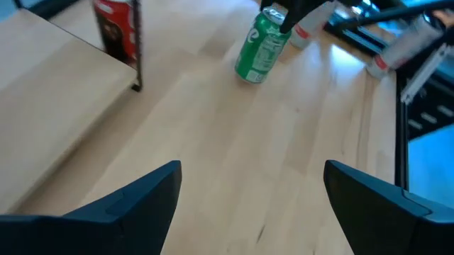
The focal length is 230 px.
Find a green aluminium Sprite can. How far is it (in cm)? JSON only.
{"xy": [265, 42], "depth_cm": 37.1}
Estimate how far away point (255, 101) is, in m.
0.45
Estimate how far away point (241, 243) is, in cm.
32.6
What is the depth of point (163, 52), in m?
0.44
